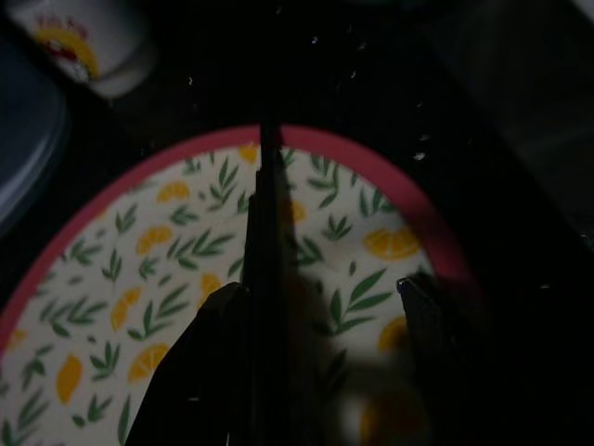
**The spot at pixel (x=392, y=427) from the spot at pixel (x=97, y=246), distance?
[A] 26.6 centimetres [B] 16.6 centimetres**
[B]

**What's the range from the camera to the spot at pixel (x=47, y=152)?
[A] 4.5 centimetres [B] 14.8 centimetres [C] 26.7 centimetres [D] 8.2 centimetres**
[C]

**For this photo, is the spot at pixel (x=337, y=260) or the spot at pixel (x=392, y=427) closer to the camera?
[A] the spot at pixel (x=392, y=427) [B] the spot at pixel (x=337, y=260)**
[A]

